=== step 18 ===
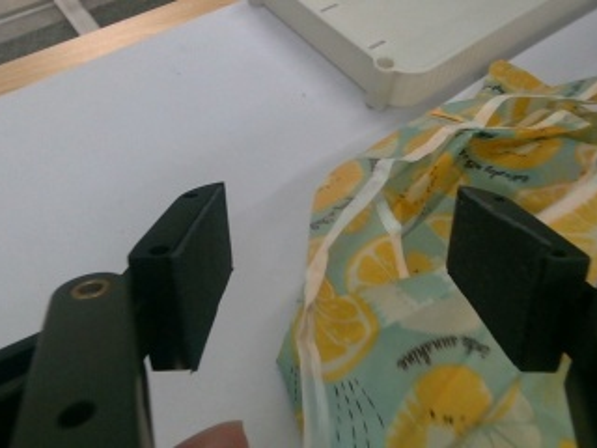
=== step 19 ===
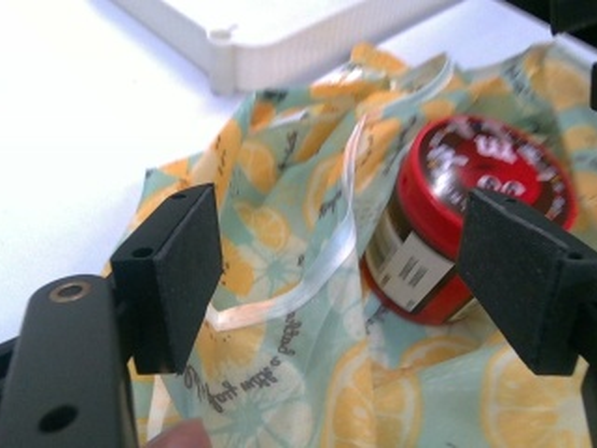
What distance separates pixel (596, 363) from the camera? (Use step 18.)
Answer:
0.068 m.
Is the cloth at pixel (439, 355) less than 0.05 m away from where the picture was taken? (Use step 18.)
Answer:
Nope.
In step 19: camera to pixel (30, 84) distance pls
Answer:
0.249 m.
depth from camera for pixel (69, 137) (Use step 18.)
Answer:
0.288 m.
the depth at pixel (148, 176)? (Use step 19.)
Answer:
0.196 m.
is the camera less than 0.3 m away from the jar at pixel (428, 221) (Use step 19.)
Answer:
Yep.
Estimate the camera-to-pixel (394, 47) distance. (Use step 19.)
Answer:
0.322 m.
